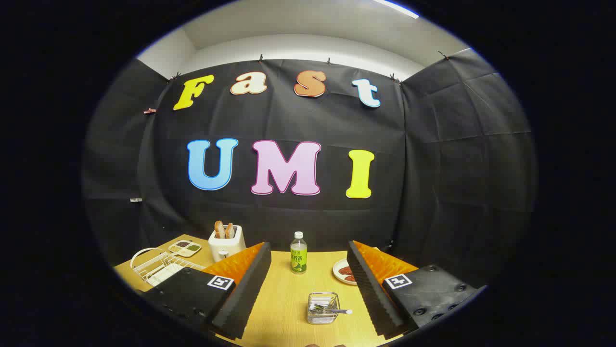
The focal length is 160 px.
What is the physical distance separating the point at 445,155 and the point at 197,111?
4.748 feet

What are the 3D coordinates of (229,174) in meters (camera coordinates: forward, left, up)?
(0.710, 0.413, 0.031)

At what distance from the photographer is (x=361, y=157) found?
2.754 ft

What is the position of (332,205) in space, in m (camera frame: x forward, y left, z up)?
(0.813, -0.105, -0.150)

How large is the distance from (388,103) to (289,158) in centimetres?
79.8

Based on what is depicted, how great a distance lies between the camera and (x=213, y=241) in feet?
1.44

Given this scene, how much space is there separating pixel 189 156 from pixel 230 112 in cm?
35.5

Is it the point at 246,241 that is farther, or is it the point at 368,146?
the point at 368,146

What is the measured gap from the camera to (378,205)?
87.0 cm

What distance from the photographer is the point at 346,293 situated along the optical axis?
383mm

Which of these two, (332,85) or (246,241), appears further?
(332,85)

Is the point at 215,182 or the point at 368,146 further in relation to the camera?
the point at 368,146

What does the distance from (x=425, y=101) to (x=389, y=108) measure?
27.8 centimetres

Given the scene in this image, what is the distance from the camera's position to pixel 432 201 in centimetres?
68.8

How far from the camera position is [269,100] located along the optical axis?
739 millimetres

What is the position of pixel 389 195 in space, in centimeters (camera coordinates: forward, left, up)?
(88.2, -47.1, -11.1)

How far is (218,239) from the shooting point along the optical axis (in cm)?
45.9

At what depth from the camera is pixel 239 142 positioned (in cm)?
71.5

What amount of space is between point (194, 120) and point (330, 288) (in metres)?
1.14

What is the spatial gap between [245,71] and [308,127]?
25.22 inches

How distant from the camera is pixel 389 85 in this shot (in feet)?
2.86
